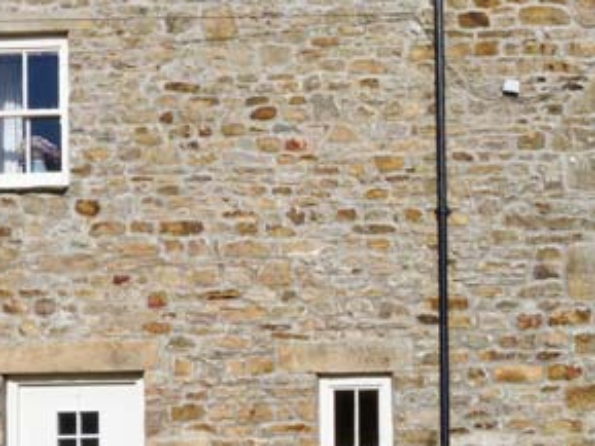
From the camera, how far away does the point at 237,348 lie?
39.9ft

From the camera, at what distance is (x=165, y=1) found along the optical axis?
40.9 ft

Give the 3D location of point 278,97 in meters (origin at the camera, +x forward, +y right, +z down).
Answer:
(12.35, -0.15, -1.05)

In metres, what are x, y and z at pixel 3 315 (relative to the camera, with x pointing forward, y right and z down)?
(12.28, -2.45, 0.77)

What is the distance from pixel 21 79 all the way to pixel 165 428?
3.24 meters

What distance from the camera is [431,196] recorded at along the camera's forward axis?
12206mm

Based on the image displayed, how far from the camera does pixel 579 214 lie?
39.9 feet

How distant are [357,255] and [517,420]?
1.87 m

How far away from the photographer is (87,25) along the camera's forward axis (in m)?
12.5

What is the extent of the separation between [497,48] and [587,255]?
188 centimetres

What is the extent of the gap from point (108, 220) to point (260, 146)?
1414 millimetres

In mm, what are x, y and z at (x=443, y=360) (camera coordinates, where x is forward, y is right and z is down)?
(11978, 1186, 1119)

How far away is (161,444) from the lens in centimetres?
1211

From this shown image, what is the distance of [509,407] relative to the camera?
12.0 metres

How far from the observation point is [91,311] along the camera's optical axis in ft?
40.2

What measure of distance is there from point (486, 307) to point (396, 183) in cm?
126

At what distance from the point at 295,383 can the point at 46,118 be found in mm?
3099

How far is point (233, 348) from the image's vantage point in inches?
479
